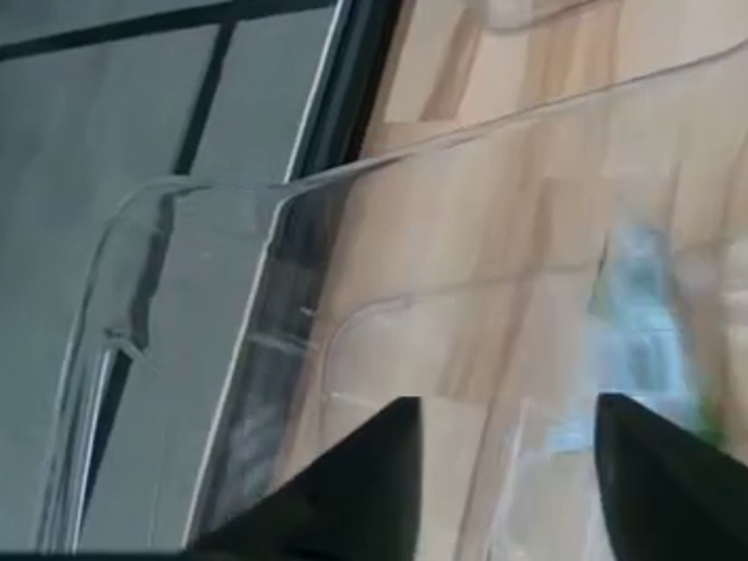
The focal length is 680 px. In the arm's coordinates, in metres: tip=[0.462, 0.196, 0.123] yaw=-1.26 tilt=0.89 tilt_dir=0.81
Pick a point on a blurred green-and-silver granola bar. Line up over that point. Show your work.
Blurred green-and-silver granola bar: pixel (637, 336)
Spot straight below the gripper: (691, 511)
Error right in the picture ≈ -0.010 m
Error up in the picture ≈ 0.058 m
Picture right, in the arm's axes = (cos(yaw), sin(yaw)) = (cos(-1.26), sin(-1.26)) = (0.306, -0.952)
Picture up, in the arm's axes = (-sin(yaw), cos(yaw)) = (0.952, 0.306)
Move = error right × picture right + error up × picture up = -0.010 × (0.306, -0.952) + 0.058 × (0.952, 0.306) = (0.052, 0.027) m
Target = tip + move = (0.462, 0.196) + (0.052, 0.027) = (0.514, 0.223) m
Length of the move = √(0.052² + 0.027²) = 0.059 m
Already lined up (within 0.02 m)? 0.059 ≥ 0.02, so no
